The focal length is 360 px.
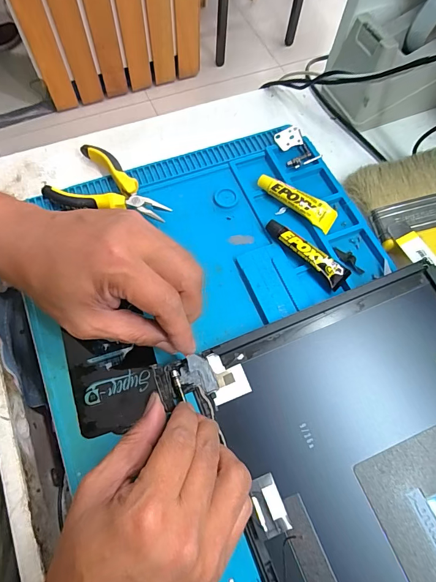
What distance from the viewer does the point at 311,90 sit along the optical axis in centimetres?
41.8

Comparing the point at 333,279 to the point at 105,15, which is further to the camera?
the point at 105,15

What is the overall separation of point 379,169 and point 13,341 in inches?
15.63

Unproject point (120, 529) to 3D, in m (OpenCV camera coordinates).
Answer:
(-0.047, 0.116, 0.173)

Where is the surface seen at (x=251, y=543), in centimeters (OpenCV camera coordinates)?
(2.3, 17.4, 24.5)

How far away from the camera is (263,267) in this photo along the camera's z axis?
0.33 metres

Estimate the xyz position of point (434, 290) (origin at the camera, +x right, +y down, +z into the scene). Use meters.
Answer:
(0.187, -0.001, 0.307)

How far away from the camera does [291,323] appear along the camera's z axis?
0.30 metres

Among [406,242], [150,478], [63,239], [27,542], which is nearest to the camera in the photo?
[150,478]

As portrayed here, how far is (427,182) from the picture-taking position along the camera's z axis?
0.34 m

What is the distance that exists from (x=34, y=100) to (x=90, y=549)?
1.66 metres

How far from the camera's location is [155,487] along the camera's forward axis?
0.603 feet

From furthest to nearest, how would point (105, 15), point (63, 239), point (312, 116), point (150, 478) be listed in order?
point (105, 15)
point (312, 116)
point (63, 239)
point (150, 478)

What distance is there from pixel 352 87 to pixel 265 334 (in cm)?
27.8

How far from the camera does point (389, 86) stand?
36.3cm

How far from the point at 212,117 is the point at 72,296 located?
0.953ft

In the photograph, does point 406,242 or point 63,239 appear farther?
point 406,242

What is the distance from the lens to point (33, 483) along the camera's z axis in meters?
0.29

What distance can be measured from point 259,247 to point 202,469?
19.9 centimetres

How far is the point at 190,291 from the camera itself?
0.805ft

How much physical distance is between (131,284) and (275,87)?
0.34 m

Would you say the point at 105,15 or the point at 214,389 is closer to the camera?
the point at 214,389

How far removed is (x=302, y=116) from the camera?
0.41 m
